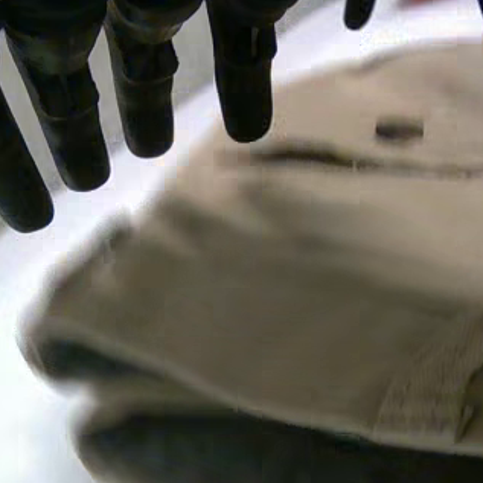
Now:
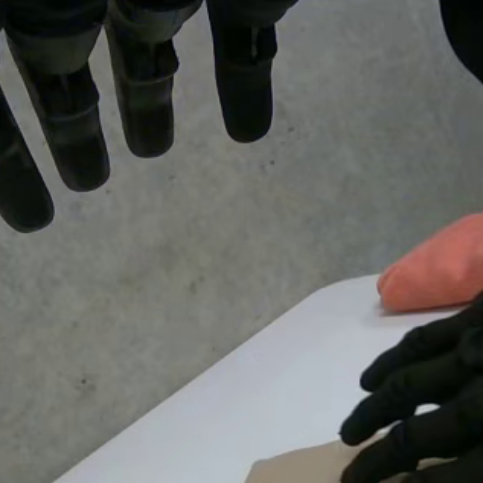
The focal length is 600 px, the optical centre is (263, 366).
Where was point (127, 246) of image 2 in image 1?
out of view
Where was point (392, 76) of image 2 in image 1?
out of view
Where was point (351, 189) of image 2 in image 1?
out of view
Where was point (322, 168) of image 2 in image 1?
out of view
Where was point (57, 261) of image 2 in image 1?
out of view
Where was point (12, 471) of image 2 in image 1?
out of view
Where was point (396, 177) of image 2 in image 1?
out of view
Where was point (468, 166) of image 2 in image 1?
out of view
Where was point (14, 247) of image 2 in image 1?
out of view
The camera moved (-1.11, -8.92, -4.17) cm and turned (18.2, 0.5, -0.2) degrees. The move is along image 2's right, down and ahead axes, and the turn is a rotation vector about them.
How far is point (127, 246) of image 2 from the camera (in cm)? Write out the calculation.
In image 1: out of view, so can't triangulate
Depth ≈ 74.7 cm
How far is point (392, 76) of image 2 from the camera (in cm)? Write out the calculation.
In image 1: out of view, so can't triangulate
Depth ≈ 112.1 cm
